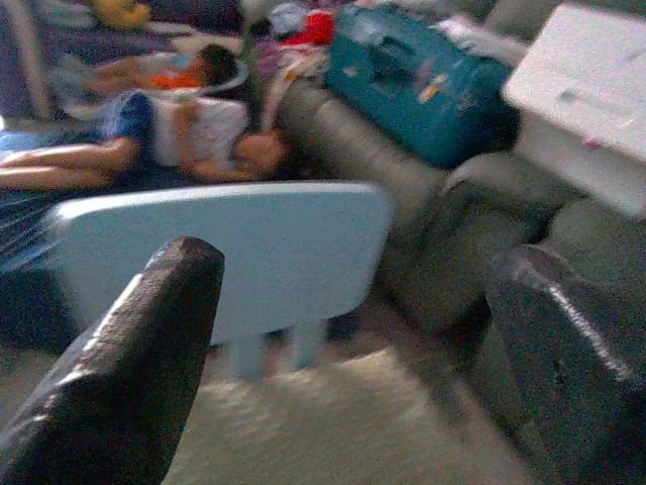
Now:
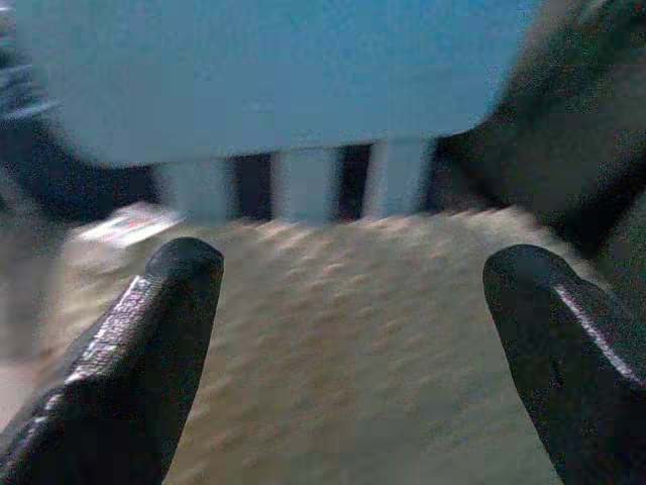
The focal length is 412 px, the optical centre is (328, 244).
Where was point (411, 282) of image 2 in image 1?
[311, 422]
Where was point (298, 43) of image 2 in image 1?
[243, 287]
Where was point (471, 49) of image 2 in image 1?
[344, 272]
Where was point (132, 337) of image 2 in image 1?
on the gripper
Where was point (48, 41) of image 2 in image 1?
hidden
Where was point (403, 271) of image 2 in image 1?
[307, 414]
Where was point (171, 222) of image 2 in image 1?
hidden
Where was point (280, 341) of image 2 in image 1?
[233, 470]
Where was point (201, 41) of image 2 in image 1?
hidden
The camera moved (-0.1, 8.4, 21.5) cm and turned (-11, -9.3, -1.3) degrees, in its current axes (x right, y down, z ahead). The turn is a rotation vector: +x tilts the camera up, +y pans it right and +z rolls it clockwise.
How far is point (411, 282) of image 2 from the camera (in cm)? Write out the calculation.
Match in image 1: (311, 422)
Lens distortion: small
Without the rotation = (311, 422) rotated by (11, 9.3, 1.3) degrees = (374, 335)
Parallax in y = 335 - 282 = 53 px
Pixels from centre = 335 - 244 = 91 px
Depth = (focal length * move down - pixels from centre * move ahead) / parallax = (412 * 8.4 - 91 * 21.5) / 53 = (3460.8 - 1956.5) / 53 = 1504.3 / 53 = 28.4 cm
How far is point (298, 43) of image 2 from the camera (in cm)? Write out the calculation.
Match in image 1: (243, 287)
Lens distortion: small
Without the rotation = (243, 287) rotated by (11, 9.3, 1.3) degrees = (311, 206)
Parallax in y = 206 - 43 = 163 px
Pixels from centre = 206 - 244 = -38 px
Depth = (focal length * move down - pixels from centre * move ahead) / parallax = (412 * 8.4 - (-38) * 21.5) / 163 = (3460.8 - (-817)) / 163 = 4277.8 / 163 = 26.2 cm
